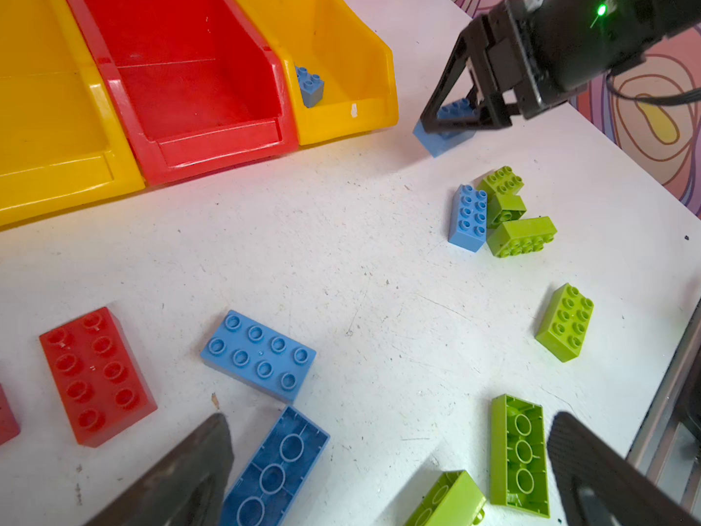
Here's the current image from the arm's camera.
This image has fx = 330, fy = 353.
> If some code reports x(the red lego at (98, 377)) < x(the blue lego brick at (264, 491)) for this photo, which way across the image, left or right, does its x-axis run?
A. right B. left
A
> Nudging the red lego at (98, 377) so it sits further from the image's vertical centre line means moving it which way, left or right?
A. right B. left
B
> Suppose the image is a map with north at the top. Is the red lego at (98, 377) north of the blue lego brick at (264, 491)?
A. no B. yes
B
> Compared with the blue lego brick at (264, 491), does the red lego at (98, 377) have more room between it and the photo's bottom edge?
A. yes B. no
A
